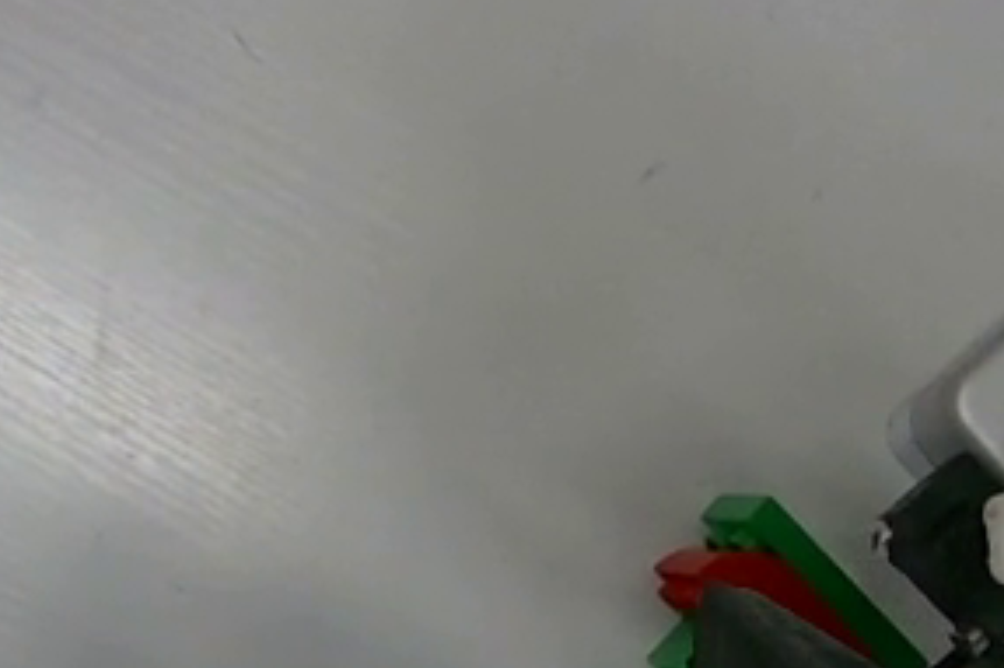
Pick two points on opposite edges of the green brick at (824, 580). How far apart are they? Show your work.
True span ≈ 6.0 cm
Endpoints: (715, 503), (909, 641)
Span in pixels = √((909 - 715)² + (641 - 503)²) = 238 px
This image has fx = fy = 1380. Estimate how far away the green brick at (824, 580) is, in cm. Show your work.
Distance from the camera = focal length × true span / span in pixels = 1380 × 6.0 / 238 = 34.8 cm
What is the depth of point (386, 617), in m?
0.364
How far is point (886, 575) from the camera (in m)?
0.387
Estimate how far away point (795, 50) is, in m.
0.390
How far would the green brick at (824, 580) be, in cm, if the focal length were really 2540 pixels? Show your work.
Distance from the camera = focal length × true span / span in pixels = 2540 × 6.0 / 238 = 64.0 cm
